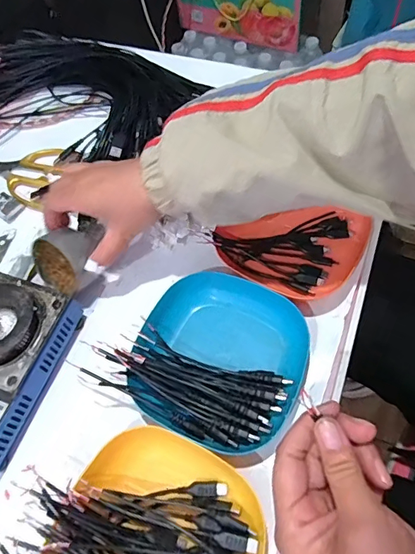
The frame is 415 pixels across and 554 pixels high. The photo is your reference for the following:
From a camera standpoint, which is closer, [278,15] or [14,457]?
[14,457]

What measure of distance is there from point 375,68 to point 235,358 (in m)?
0.263

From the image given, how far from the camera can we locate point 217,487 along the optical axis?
36.5cm

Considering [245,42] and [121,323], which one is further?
[245,42]

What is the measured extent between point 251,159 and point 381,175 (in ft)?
0.344

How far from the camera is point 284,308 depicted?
1.321 ft

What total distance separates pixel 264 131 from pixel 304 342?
0.602 feet

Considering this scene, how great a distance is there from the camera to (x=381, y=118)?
0.302m

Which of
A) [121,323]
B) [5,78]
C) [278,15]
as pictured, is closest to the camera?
[121,323]

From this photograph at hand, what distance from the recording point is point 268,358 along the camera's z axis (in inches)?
15.87

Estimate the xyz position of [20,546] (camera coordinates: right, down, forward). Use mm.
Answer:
(-127, 180, 340)

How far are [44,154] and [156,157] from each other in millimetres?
257

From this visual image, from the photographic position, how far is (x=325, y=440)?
28.4 cm

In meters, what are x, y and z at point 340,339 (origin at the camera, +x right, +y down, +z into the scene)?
(0.119, 0.054, 0.407)

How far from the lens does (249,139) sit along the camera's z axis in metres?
0.326

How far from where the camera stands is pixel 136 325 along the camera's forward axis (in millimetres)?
441

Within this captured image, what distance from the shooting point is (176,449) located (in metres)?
0.370

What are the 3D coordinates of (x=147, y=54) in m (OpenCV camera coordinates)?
(-0.089, -0.331, 0.629)

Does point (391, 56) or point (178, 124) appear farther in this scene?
point (178, 124)

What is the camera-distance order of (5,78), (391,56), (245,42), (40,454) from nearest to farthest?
(391,56) → (40,454) → (5,78) → (245,42)

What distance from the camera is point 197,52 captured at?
1.043 meters

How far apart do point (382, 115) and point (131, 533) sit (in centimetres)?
34.8

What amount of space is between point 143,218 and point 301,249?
0.535 ft
